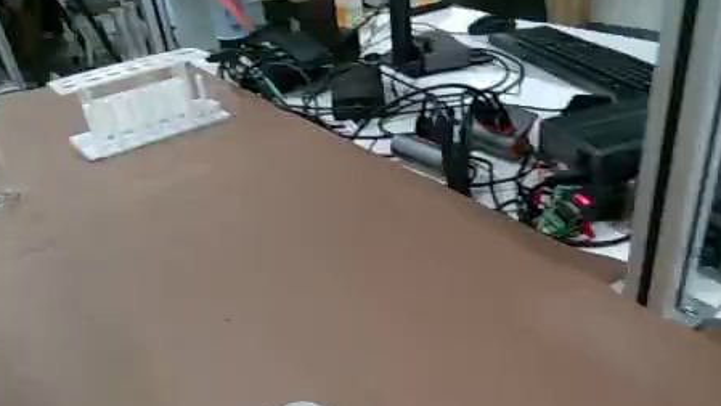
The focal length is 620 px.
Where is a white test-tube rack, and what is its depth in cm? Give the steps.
Location: (135, 117)
Edges: (135, 84), (154, 142)
Span in the image = sqrt((154 - 135)^2 + (142 - 84)^2) = 61 px
Actual span ≈ 8.6 cm
Distance from the camera = focal length * actual span / span in the image = 620 * 8.6 / 61 = 87.4 cm
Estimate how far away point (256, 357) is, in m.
0.49
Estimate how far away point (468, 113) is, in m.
0.74
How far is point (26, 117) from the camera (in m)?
1.05
